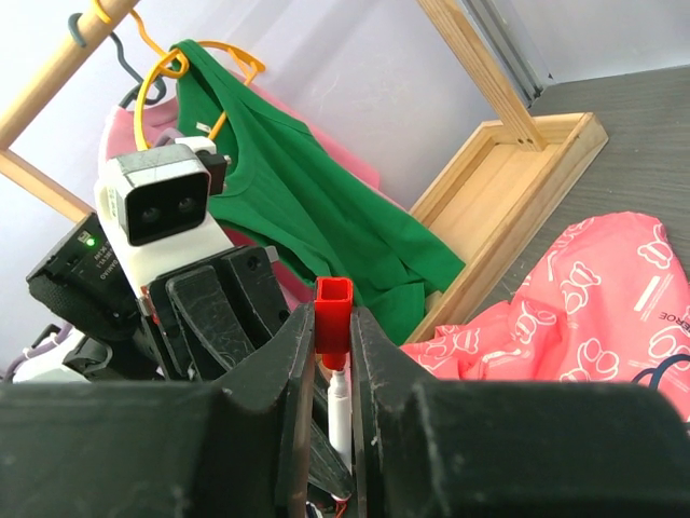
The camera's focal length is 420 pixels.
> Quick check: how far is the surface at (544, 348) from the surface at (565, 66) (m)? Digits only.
0.616
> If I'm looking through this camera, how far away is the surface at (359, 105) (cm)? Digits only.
75.5
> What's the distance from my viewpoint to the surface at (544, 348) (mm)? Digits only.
415
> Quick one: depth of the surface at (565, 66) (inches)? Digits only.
30.6
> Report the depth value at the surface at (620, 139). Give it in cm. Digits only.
59.7
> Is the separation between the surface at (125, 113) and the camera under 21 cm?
no
